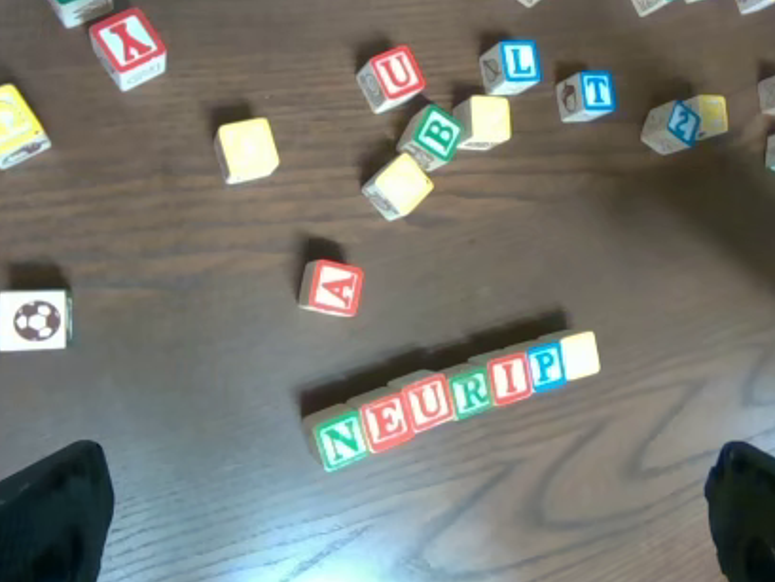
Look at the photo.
- If a sideways scanning beam hits the yellow cube at (245,148) after the blue-faced cube at (510,69), is it travelling toward the left or right? Format: JSON
- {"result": "left"}
- In the horizontal range covered by the yellow cube at (245,148) and the blue-faced cube at (510,69), is the blue-faced cube at (510,69) at the left or right end? Format: JSON
- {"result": "right"}
